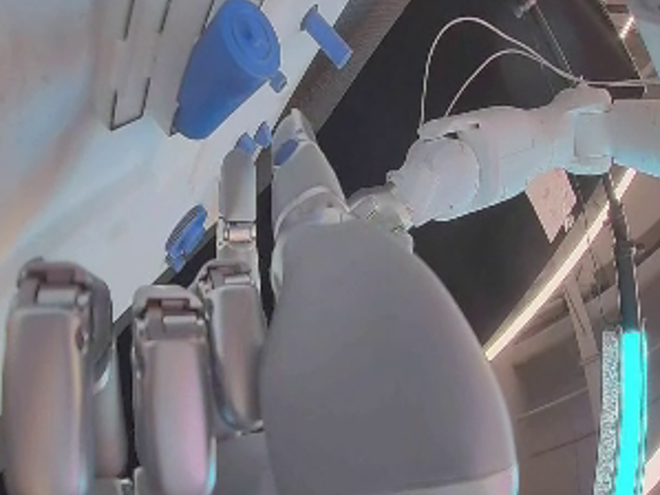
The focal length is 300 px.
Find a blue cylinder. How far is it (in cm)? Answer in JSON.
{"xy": [237, 54], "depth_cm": 10.6}
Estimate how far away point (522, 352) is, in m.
2.521
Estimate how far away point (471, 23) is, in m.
0.543
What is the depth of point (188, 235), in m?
0.325
